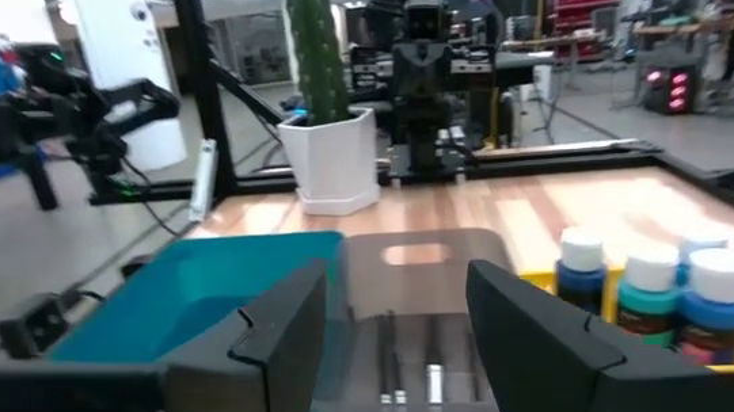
In this photo, of the bottles at pixel [655, 293] and pixel [201, 90], the one closer to the camera is the bottles at pixel [655, 293].
When the brushes at pixel [400, 395] and pixel [72, 296] are compared by camera distance, the farther is pixel [72, 296].
Depth comparison of pixel [145, 247] and pixel [594, 330]: the farther is pixel [145, 247].
Pixel [86, 254] is at a depth of 2.851m.
The depth of pixel [116, 221] is 3.401m.
